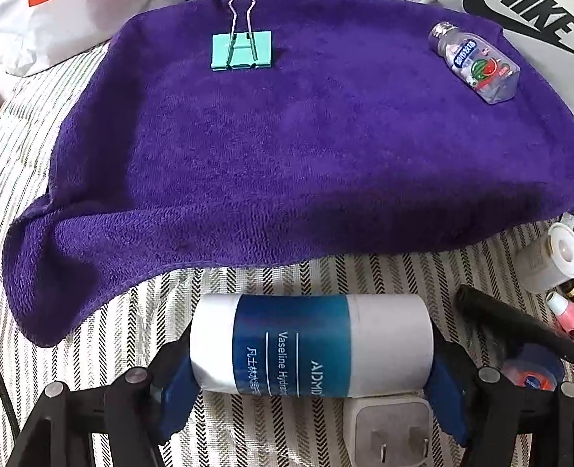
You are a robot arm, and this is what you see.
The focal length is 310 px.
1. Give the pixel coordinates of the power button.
I don't see any power button in this image.
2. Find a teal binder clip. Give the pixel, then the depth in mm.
(241,49), 183 millimeters
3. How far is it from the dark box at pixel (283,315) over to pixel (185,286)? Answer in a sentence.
I don't see any dark box in this image.
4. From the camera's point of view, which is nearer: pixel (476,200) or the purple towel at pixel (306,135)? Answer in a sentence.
Of pixel (476,200) and the purple towel at pixel (306,135), the lower depth value goes to pixel (476,200).
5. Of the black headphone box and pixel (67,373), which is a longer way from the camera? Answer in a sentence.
I don't see the black headphone box anywhere in the frame.
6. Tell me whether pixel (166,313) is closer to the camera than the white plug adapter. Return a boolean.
False
